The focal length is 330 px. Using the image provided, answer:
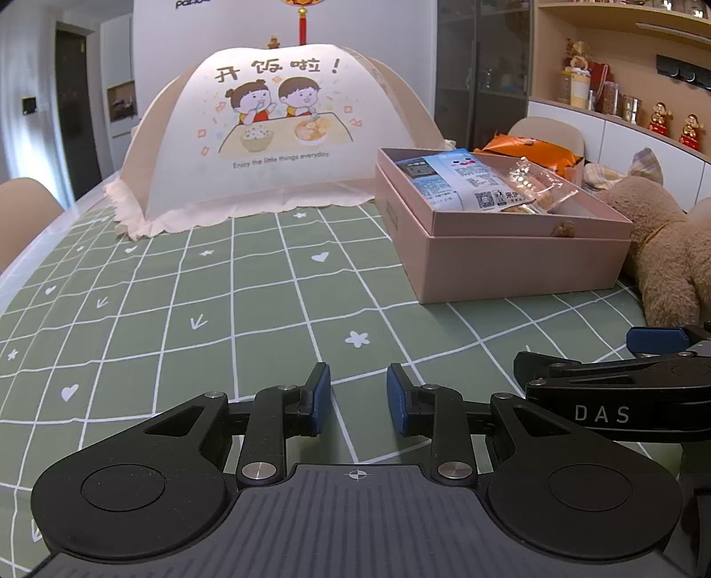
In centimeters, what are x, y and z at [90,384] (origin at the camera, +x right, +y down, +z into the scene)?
(-16.7, 5.7, 15.3)

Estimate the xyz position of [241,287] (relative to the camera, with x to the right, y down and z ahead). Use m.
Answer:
(-0.086, -0.005, 0.240)

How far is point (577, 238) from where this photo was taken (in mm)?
206

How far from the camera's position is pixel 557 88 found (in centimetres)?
102.9

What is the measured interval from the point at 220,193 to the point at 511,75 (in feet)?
4.929

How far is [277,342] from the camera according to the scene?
19.3 cm

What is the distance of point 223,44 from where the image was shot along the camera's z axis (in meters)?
1.323

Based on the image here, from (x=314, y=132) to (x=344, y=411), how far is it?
0.346m

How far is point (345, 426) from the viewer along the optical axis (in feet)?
0.482

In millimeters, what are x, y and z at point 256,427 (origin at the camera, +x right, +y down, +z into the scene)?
(-25, 34, 77)

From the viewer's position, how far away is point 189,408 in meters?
0.081

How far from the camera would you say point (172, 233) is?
32.7 cm

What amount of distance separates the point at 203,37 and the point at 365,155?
171.8 centimetres

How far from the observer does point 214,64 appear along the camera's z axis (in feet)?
1.165

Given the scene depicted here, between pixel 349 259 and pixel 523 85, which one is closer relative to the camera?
pixel 349 259

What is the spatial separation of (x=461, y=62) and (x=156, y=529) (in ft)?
6.649

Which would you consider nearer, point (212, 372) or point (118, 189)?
point (212, 372)

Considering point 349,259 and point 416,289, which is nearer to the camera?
point 416,289

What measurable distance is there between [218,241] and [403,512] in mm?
308

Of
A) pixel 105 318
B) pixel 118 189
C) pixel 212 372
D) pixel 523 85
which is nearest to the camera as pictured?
pixel 212 372

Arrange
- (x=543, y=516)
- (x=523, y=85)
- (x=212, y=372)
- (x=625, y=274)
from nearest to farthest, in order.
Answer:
1. (x=543, y=516)
2. (x=212, y=372)
3. (x=625, y=274)
4. (x=523, y=85)

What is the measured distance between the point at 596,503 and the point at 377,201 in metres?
0.350

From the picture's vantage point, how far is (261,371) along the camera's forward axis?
0.571 feet
